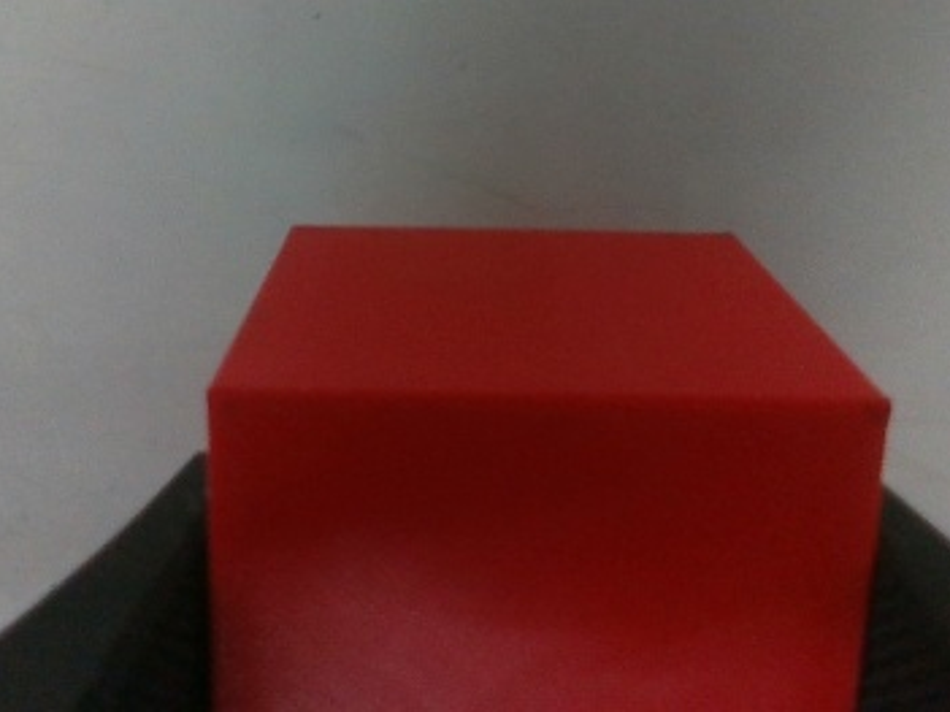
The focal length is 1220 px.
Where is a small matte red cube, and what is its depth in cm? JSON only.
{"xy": [537, 469], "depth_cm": 9.1}
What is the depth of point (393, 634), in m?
0.093
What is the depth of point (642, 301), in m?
0.116
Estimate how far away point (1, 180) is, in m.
0.160
